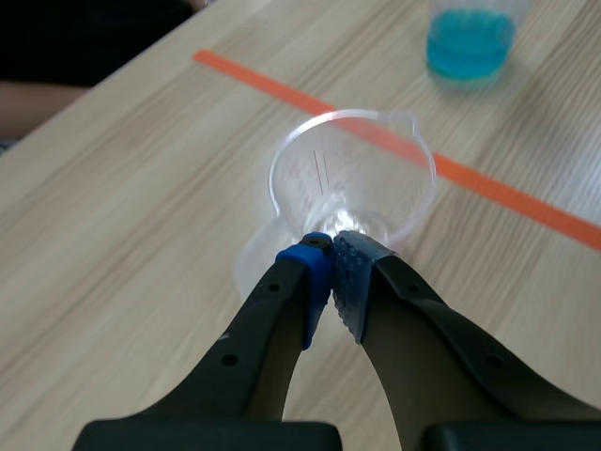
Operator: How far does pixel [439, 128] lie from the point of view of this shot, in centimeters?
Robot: 33.2 cm
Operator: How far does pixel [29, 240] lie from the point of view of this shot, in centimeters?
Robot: 32.2 cm
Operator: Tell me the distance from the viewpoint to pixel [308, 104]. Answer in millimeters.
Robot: 366 mm
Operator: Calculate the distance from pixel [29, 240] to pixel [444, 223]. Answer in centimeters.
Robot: 35.2 cm
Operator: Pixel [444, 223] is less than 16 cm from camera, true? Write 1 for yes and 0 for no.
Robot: 0
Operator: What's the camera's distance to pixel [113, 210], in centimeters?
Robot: 32.8 cm
